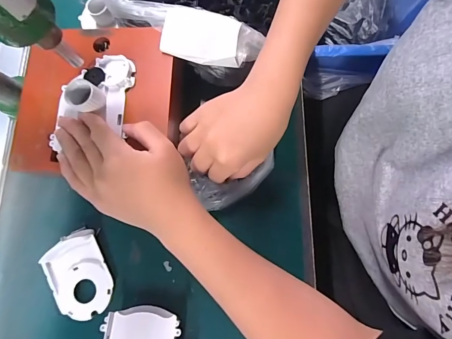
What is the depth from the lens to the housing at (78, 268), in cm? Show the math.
Edges: (61, 238), (94, 315)
Actual span across the line of sight ≈ 8.8 cm
Apparent span = √((94 − 61)² + (315 − 238)²) = 84 px
Focal length ≈ 320 px
Distance = focal length × actual span / apparent span = 320 × 8.8 / 84 = 33.5 cm
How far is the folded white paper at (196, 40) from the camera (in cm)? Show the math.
Edges: (161, 30), (237, 43)
Actual span across the line of sight ≈ 7.9 cm
Apparent span = √((237 − 161)² + (43 − 30)²) = 77 px
Distance = focal length × actual span / apparent span = 320 × 7.9 / 77 = 32.8 cm
